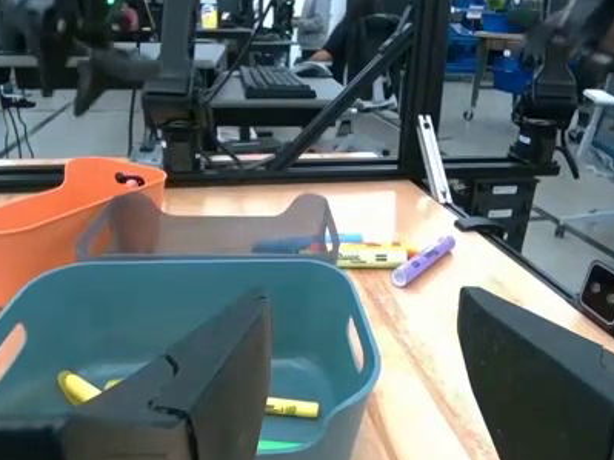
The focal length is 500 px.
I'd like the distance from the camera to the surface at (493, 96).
510 centimetres from the camera.

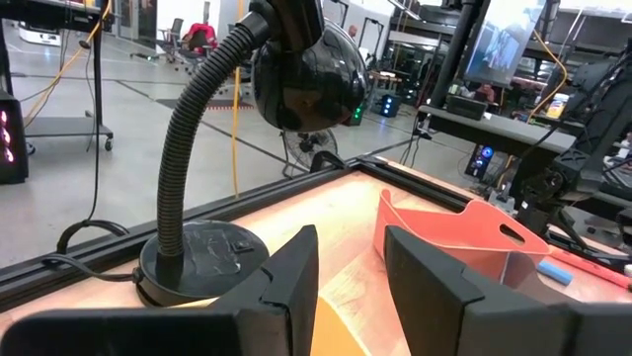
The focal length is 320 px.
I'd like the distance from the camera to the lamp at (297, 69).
30 centimetres from the camera.

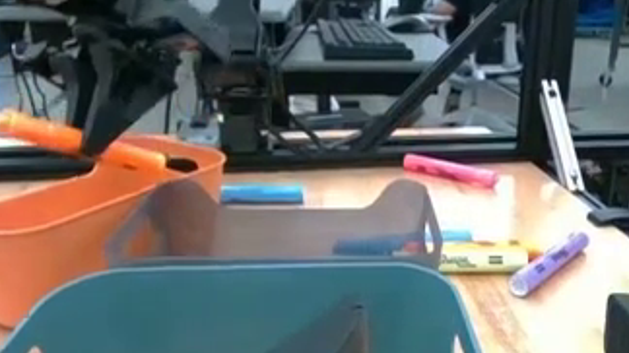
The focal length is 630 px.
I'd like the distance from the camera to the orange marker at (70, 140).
47 centimetres from the camera.

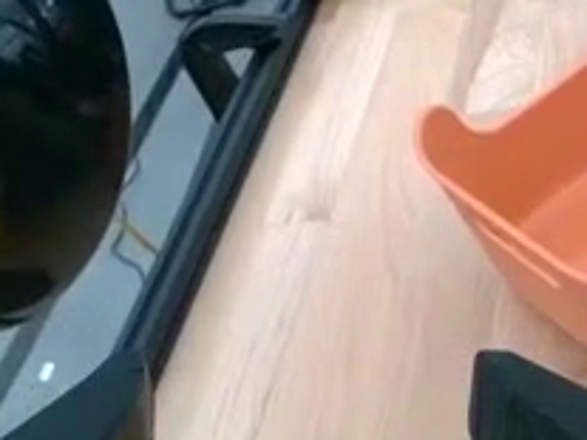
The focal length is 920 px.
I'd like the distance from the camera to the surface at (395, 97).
52 centimetres from the camera.

